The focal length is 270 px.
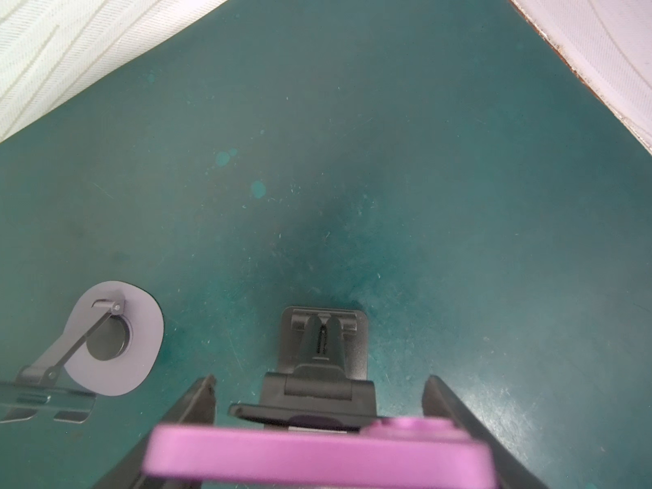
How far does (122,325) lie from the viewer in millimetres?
224

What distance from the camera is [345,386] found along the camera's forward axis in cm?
11.9

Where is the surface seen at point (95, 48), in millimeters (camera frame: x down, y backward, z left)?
(-175, -249, 220)

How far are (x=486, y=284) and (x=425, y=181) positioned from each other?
9.4 cm

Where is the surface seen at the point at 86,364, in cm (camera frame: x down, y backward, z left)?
(9.2, -22.4, 19.8)

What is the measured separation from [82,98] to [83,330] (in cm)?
21.1

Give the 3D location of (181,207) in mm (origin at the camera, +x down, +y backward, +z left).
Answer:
(-32, -242, 130)

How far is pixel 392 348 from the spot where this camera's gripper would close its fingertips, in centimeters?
14.5

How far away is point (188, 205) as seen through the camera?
0.24 metres

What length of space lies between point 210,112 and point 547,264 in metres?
0.32

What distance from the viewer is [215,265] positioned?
0.23 metres

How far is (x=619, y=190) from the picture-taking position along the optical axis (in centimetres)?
24.0

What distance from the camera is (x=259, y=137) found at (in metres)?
0.25

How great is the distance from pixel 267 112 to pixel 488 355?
272 millimetres

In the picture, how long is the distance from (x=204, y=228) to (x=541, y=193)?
29.3cm

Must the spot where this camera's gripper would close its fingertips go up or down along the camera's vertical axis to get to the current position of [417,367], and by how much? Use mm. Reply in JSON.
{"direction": "down", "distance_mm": 44}

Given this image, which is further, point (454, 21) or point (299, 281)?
point (454, 21)

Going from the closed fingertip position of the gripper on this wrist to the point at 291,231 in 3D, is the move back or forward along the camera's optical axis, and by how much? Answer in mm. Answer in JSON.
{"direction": "forward", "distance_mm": 143}

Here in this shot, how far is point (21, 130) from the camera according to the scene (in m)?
0.25

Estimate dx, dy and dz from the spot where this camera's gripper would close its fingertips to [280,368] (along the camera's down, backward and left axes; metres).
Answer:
(0.044, -0.123, 0.033)

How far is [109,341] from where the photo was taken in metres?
0.22

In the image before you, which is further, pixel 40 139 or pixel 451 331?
pixel 40 139

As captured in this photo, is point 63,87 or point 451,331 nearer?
point 451,331

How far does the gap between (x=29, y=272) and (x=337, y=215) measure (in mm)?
276

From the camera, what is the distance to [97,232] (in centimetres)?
24.0
